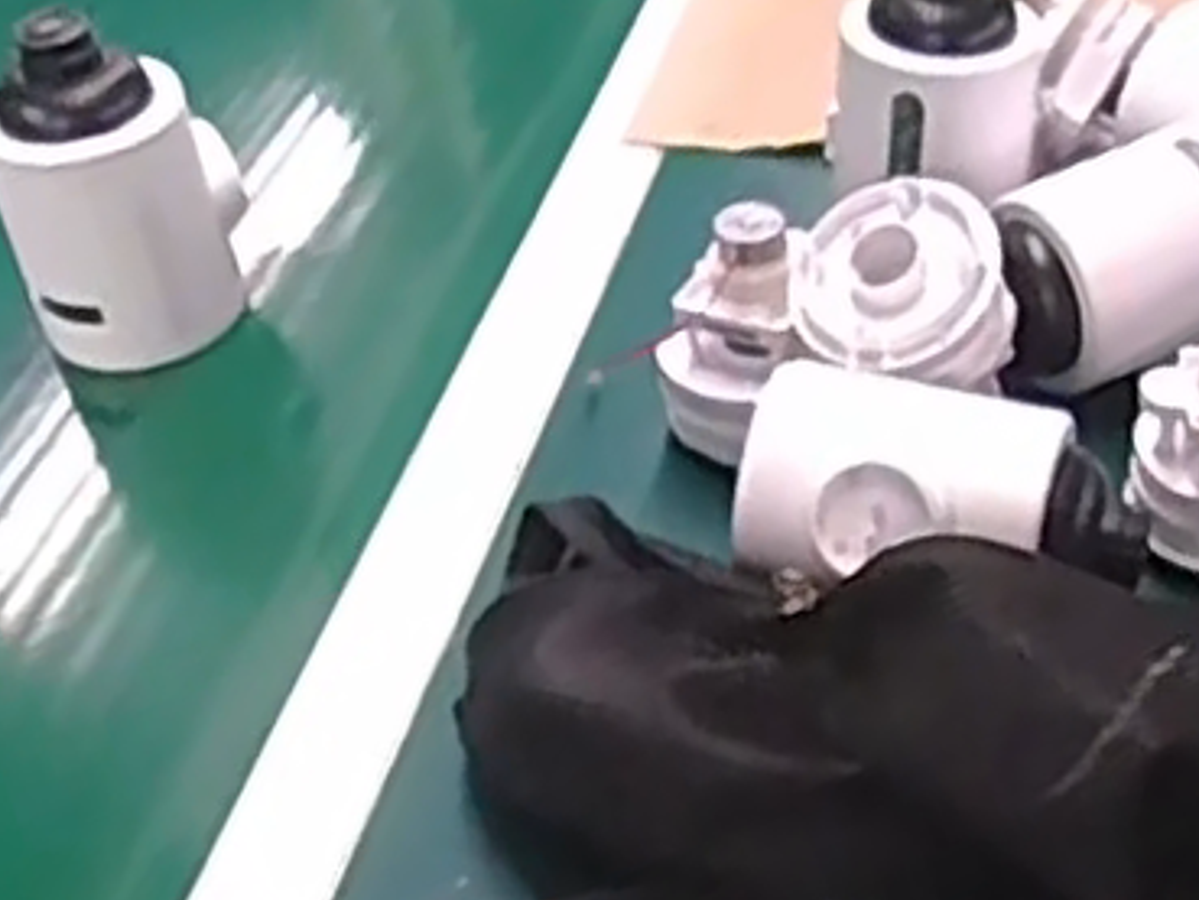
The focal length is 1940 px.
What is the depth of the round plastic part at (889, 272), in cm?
66.6
